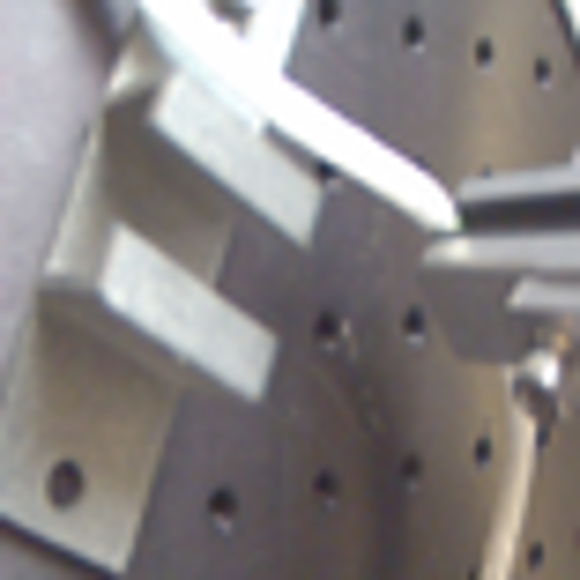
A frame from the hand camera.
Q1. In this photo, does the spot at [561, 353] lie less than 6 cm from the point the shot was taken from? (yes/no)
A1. no

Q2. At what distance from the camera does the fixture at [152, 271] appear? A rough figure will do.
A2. approx. 11 cm

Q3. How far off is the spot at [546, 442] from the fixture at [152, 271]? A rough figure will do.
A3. approx. 14 cm

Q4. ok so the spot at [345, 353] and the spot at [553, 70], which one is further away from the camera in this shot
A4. the spot at [553, 70]

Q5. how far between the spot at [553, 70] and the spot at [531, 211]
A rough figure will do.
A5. approx. 9 cm

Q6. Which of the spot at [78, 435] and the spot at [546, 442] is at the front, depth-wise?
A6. the spot at [78, 435]

